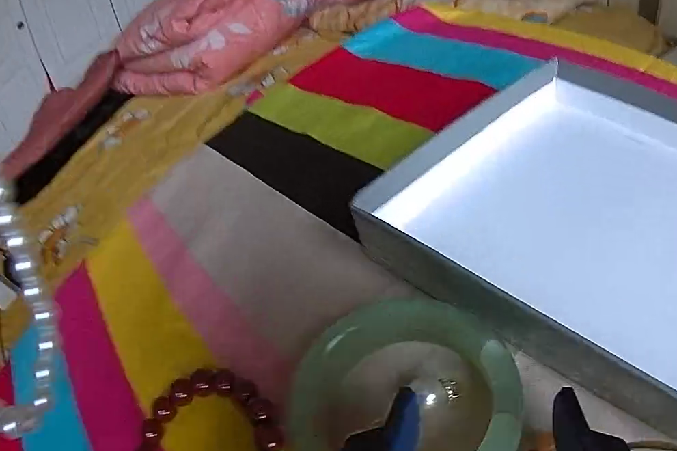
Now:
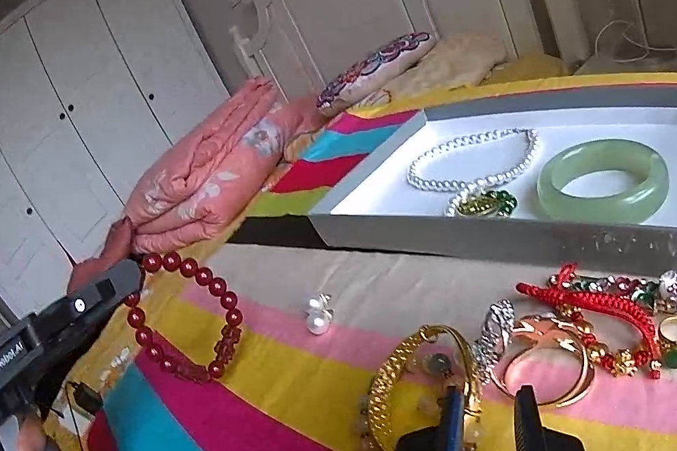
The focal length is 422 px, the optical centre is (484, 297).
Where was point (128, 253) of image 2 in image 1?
[107, 89]
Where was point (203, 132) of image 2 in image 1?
out of view
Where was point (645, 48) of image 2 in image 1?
out of view
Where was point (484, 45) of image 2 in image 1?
out of view
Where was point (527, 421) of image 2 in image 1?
on the gripper
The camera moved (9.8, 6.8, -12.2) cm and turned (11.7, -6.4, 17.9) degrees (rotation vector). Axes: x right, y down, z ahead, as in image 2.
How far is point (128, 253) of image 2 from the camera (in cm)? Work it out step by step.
Same point in image 1: (107, 89)
Lens distortion: too large to triangulate
Estimated depth ≈ 102.0 cm
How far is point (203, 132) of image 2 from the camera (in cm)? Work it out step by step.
Same point in image 1: out of view, so can't triangulate
Estimated depth ≈ 94.7 cm
